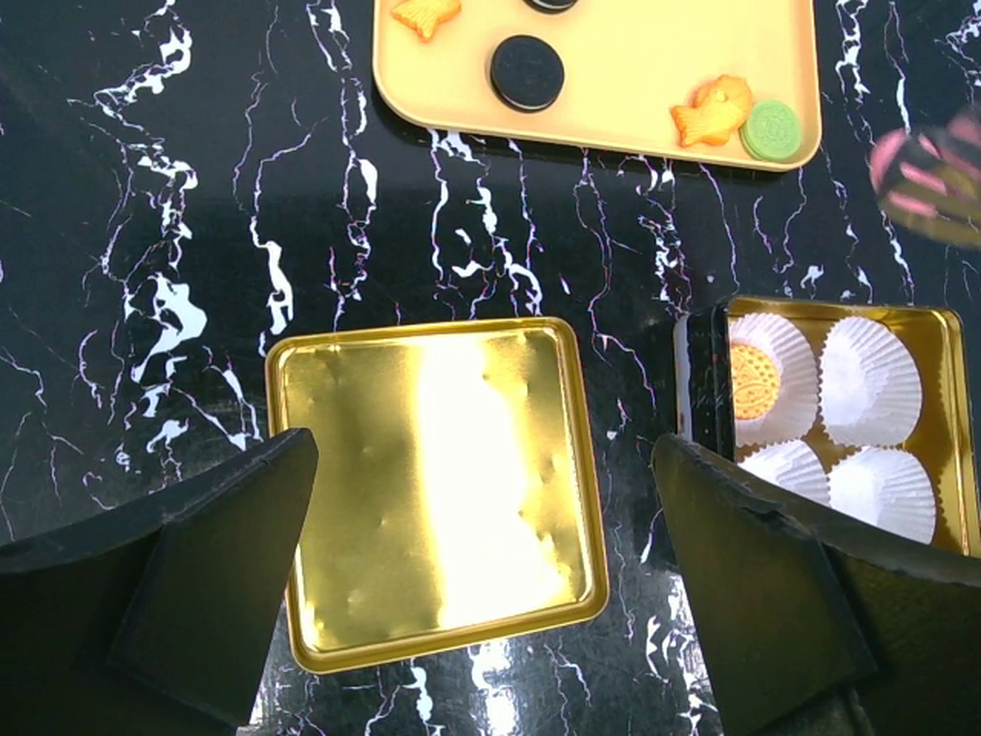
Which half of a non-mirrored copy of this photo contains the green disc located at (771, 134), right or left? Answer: Right
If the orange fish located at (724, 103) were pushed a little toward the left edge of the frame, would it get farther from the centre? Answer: No
